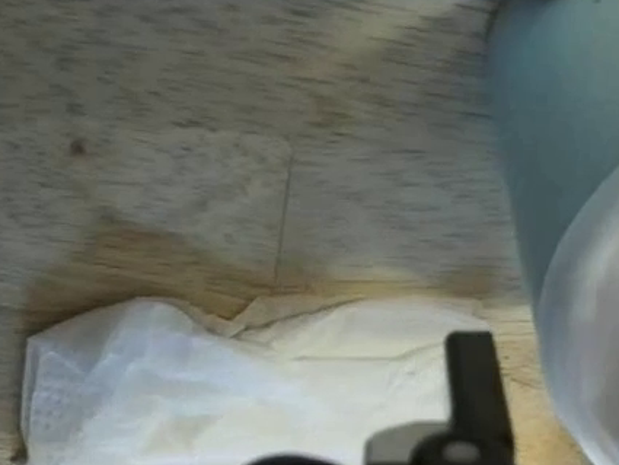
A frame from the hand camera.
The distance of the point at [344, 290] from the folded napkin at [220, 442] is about 0.066 metres.
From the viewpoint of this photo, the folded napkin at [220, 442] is 0.348 metres away.
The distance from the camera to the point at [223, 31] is 0.289 metres.
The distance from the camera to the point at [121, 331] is 0.322 metres.
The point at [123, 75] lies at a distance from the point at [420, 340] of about 0.123 metres.
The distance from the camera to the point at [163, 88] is 0.296 metres.
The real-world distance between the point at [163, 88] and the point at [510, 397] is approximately 0.156 metres.
